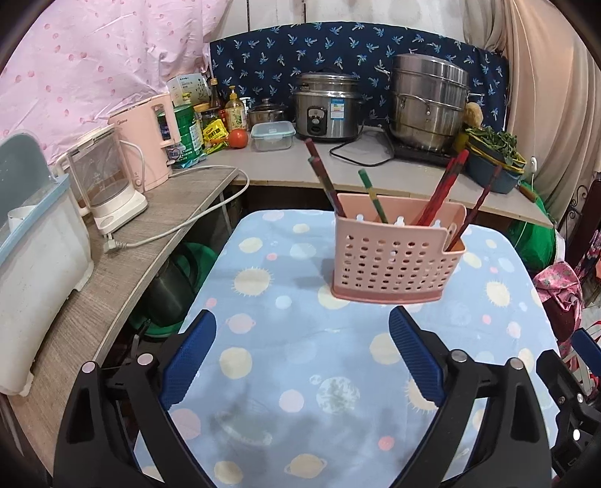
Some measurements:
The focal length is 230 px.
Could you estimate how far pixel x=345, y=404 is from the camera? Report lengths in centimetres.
around 22.2 cm
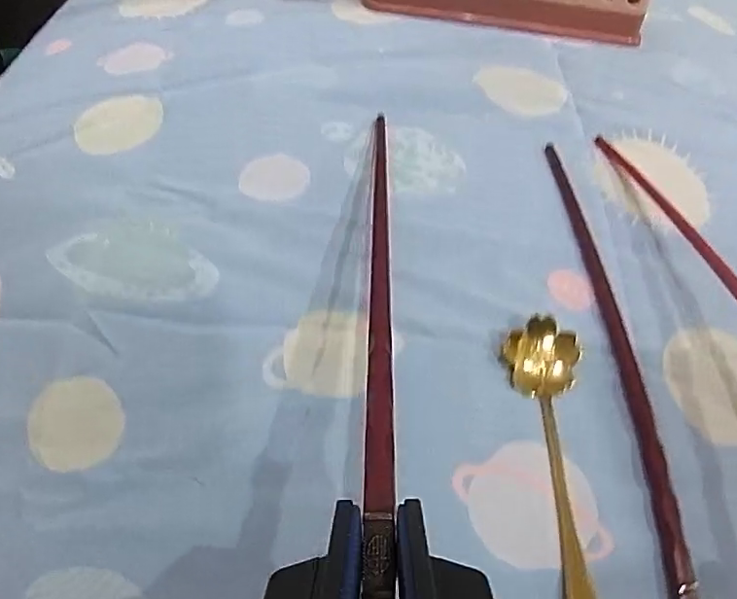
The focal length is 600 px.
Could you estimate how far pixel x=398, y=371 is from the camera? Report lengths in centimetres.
around 19.3 cm
